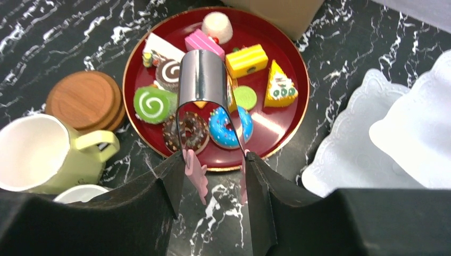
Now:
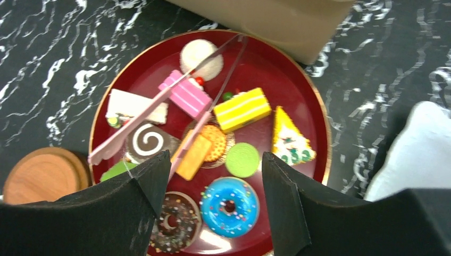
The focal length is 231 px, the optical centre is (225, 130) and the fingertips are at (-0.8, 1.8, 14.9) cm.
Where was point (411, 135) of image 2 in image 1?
[364, 91]
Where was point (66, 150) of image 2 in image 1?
[106, 74]
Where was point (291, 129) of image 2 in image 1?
[282, 74]
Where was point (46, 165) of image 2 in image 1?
[88, 81]
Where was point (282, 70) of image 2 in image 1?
[276, 43]
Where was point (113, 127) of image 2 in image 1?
[144, 64]
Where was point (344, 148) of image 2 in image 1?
[319, 99]
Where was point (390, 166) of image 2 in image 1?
[349, 109]
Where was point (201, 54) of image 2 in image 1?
[219, 22]
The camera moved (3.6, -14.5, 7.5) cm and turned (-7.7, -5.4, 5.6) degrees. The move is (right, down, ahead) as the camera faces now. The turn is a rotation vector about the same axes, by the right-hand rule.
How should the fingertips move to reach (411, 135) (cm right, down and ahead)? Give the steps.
Match in image 1: (364, 91)
Lens distortion: small
With the camera's turn undone = (364, 91) rotated by (7.7, 5.4, -5.6) degrees = (395, 38)
Parallax in y = 38 - 135 = -97 px
Pixels from centre = 38 - 130 = -92 px
Depth = (focal length * move down - pixels from centre * move ahead) / parallax = (231 * (-14.5) - (-92) * 7.5) / (-97) = (-3349.5 - (-690)) / (-97) = -2659.5 / (-97) = 27.4 cm
Right of the camera: about 22.3 cm
Down from the camera: about 0.6 cm
From the fingertips = (right, down, depth) - fingertips = (22.3, 0.6, 27.4) - (-0.8, 1.8, 14.9) = (23.1, -1.2, 12.5) cm
Between the fingers? no
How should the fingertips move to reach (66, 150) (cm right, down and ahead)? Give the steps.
Match in image 1: (106, 74)
Lens distortion: small
With the camera's turn undone = (106, 74) rotated by (7.7, 5.4, -5.6) degrees = (122, 54)
Parallax in y = 54 - 150 = -96 px
Pixels from centre = 54 - 130 = -76 px
Depth = (focal length * move down - pixels from centre * move ahead) / parallax = (231 * (-14.5) - (-76) * 7.5) / (-96) = (-3349.5 - (-570)) / (-96) = -2779.5 / (-96) = 29.0 cm
Right of the camera: about -20.2 cm
Down from the camera: about 2.6 cm
From the fingertips = (right, down, depth) - fingertips = (-20.2, 2.6, 29.0) - (-0.8, 1.8, 14.9) = (-19.4, 0.8, 14.1) cm
Between the fingers? no
